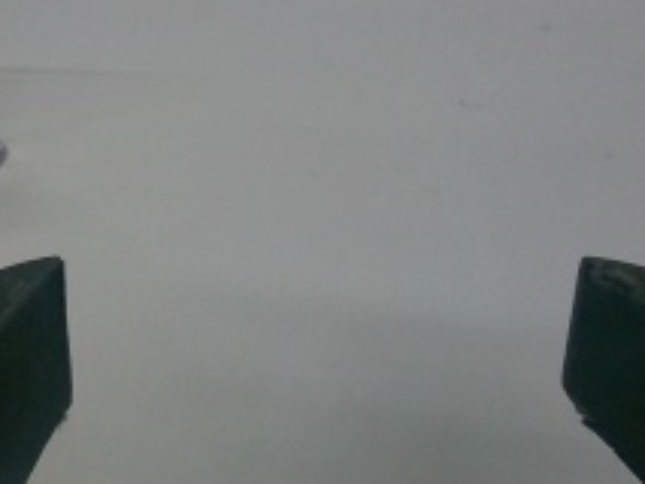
Prompt: From where this photo was taken, how far away is the spot at pixel [183, 195]?
Response: about 232mm

Prompt: depth from camera for the spot at pixel [304, 340]
Response: about 194mm

Prompt: Estimate the distance from the camera to the spot at pixel [13, 74].
Response: about 285mm

Prompt: Depth to the spot at pixel [588, 116], please.
Response: about 237mm

